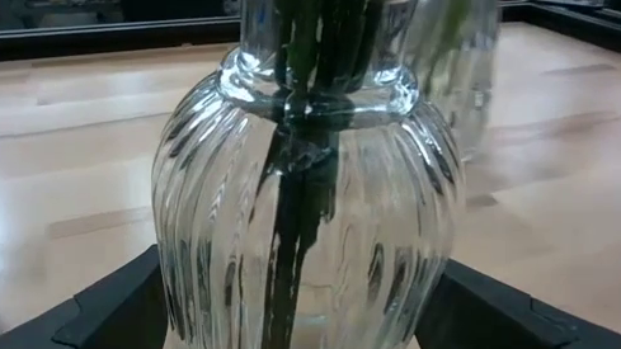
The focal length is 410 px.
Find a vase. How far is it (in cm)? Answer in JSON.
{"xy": [307, 177], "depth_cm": 6.8}
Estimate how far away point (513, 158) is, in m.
0.228
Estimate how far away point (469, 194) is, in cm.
20.2
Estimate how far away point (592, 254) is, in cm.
17.3
